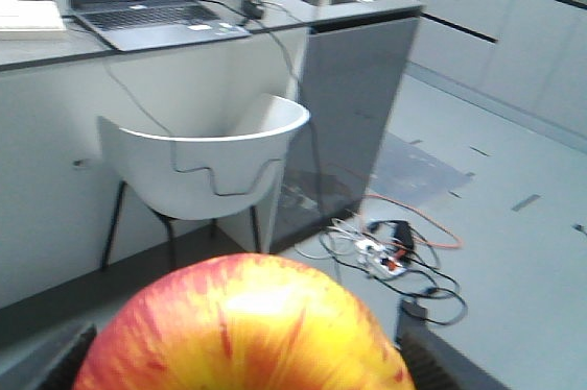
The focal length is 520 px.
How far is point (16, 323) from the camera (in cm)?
168.5
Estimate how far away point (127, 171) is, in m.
1.378
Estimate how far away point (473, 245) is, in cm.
234.6
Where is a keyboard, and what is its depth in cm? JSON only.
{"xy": [13, 20], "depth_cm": 106.7}
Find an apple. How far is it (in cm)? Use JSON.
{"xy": [244, 381], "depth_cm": 9.3}
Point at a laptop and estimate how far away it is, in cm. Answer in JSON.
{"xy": [131, 25], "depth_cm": 118.1}
